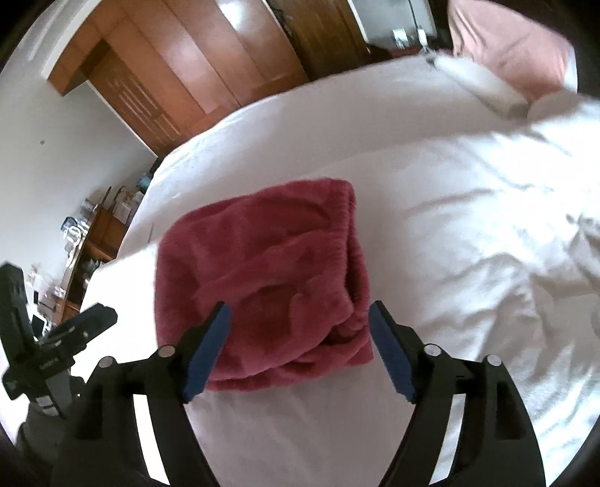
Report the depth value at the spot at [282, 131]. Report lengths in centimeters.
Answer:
Depth: 84.7 centimeters.
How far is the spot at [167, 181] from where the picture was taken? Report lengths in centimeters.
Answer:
108.8 centimeters or so.
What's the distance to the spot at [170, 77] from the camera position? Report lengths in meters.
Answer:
Maybe 1.739 meters.
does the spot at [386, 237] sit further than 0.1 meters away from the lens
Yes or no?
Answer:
yes
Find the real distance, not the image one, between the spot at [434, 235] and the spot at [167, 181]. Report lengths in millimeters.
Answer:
approx 1268 millimeters
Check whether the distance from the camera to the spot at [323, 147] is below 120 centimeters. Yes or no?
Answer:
yes
